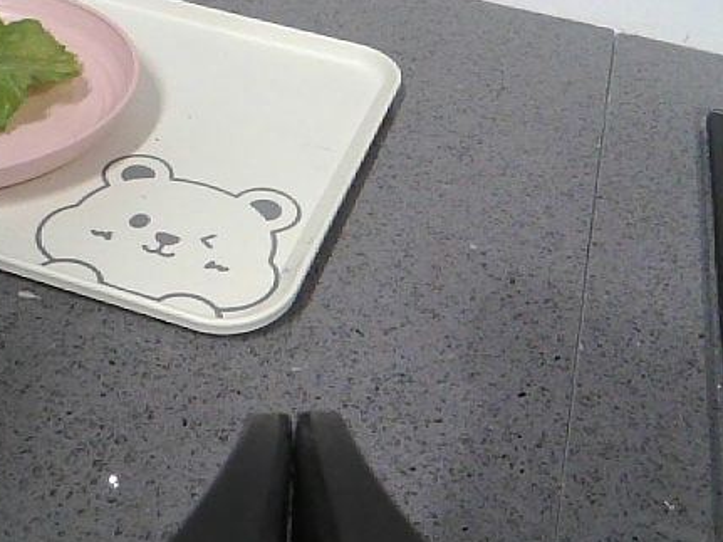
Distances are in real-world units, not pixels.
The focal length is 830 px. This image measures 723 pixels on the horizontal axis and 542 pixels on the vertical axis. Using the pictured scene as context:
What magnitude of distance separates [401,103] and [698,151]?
0.588 feet

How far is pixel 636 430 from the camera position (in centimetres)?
34.3

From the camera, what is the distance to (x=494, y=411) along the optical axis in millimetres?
338

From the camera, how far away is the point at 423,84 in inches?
21.09

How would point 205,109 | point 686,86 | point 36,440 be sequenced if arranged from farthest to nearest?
point 686,86, point 205,109, point 36,440

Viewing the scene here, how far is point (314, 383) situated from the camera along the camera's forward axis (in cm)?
33.4

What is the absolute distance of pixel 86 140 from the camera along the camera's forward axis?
39.3 cm

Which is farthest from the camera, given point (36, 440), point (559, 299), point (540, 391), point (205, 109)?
point (205, 109)

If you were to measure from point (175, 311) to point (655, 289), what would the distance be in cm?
23.0

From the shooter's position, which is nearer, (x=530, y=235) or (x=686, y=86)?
(x=530, y=235)

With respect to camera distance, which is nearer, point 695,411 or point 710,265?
point 695,411

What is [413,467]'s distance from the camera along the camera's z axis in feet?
1.023

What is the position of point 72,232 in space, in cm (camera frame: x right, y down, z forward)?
(-13.3, -1.8, 37.7)

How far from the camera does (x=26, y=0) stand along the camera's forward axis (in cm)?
49.7

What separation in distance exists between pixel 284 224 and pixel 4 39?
203mm

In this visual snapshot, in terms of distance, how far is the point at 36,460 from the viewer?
287 millimetres

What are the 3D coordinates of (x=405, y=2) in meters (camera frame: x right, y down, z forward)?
(0.032, -0.201, 0.628)

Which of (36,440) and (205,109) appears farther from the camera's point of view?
(205,109)

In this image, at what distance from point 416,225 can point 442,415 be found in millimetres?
120

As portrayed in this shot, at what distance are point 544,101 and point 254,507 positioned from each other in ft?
1.604

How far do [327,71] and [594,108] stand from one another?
6.72 inches

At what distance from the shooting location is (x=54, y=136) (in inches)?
16.62

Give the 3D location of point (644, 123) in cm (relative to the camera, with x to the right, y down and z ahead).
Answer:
(17.6, -9.2, 53.7)
